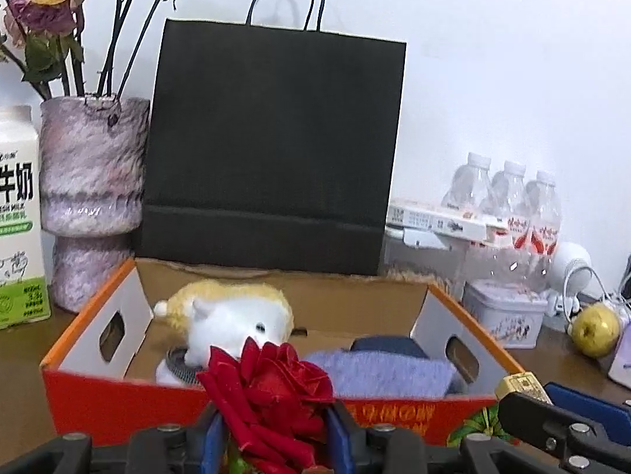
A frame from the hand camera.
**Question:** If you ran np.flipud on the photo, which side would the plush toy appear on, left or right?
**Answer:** left

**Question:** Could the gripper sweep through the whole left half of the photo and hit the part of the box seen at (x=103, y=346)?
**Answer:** yes

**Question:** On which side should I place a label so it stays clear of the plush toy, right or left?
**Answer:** right

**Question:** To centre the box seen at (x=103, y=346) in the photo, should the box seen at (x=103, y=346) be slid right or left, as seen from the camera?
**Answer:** right

